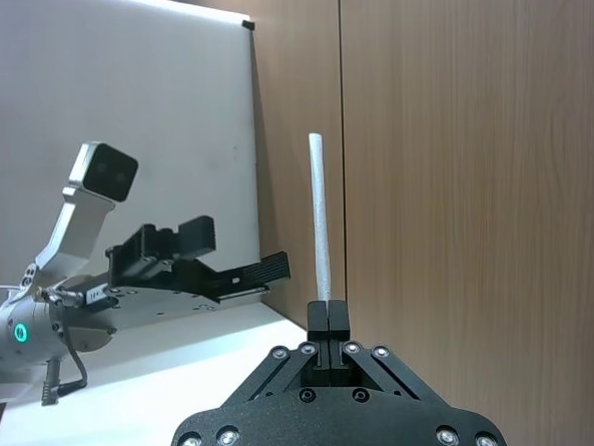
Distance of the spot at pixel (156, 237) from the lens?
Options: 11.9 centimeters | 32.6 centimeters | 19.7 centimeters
19.7 centimeters
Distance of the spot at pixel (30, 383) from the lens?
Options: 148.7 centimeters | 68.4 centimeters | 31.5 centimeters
31.5 centimeters
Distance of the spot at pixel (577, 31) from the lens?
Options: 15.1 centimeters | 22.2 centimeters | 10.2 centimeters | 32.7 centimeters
32.7 centimeters
